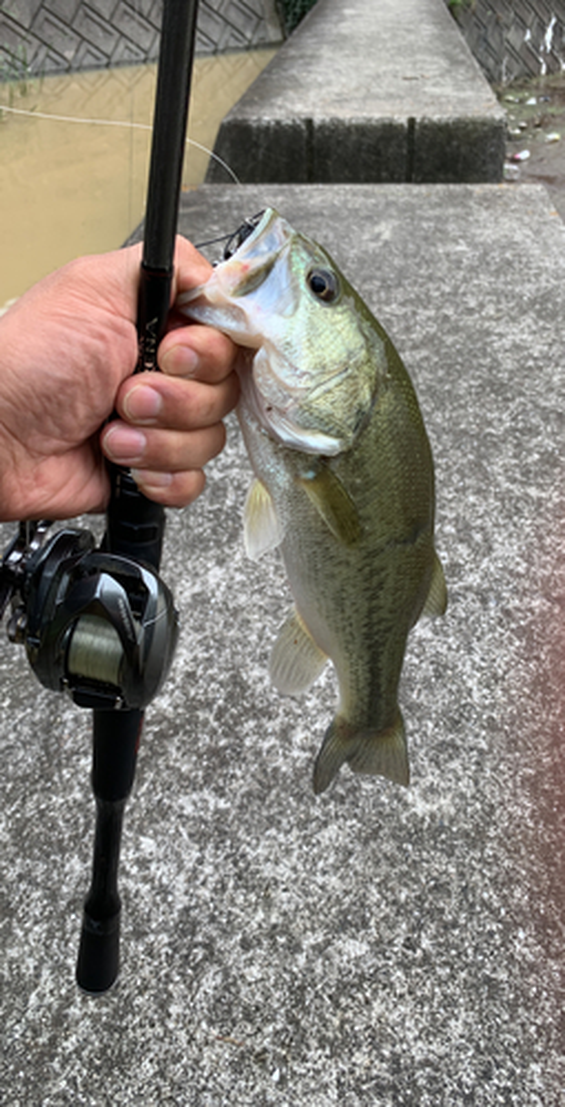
Question: Please work out how wide the largemouth bass is. Report lengths in meters. A rough figure will do.
Answer: 0.08m

Question: What is the distance between the camera and the largemouth bass in meters? A rough figure will do.
Answer: 0.41m

Question: How much does the largemouth bass measure along its longest side in meters? A rough figure will do.
Answer: 0.24m

